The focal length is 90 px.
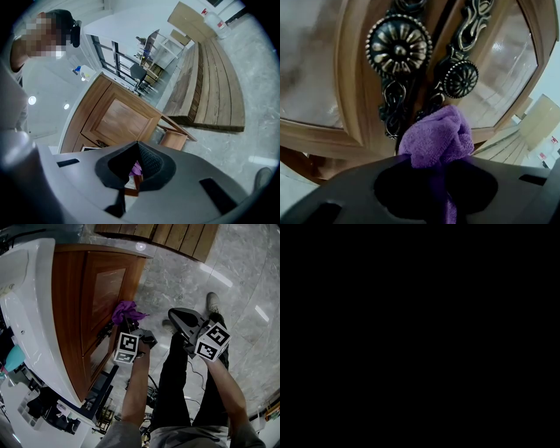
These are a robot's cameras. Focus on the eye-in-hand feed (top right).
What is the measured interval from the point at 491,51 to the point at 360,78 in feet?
0.338

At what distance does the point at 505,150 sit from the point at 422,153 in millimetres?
1056

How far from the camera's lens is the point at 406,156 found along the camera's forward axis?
0.273ft

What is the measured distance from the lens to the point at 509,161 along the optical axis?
542 mm

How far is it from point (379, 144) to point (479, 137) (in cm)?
20.1

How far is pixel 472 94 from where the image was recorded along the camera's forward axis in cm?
8.9

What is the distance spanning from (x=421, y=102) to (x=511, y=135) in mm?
1590

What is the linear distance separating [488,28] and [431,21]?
43 mm

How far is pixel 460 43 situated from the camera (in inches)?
1.64

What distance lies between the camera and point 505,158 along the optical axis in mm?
564

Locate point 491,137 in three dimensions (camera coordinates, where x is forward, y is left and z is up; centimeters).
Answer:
(21.5, -20.5, -7.9)

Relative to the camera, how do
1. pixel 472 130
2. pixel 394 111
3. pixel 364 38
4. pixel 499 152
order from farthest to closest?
pixel 499 152 → pixel 472 130 → pixel 394 111 → pixel 364 38

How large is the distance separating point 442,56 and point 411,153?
85 mm

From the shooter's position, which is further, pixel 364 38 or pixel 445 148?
pixel 445 148

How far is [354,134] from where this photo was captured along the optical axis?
7.8 cm

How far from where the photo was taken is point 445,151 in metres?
0.077

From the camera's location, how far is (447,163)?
0.258ft

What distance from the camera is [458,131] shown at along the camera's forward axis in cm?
8.9

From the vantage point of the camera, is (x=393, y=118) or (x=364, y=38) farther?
(x=393, y=118)

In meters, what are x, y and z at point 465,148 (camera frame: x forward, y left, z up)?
(0.077, -0.042, -0.036)

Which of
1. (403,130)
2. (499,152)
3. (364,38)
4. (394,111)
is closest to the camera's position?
(364,38)

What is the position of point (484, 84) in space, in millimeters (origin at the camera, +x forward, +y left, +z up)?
(83, -71, 30)

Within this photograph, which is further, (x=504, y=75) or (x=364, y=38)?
(x=504, y=75)
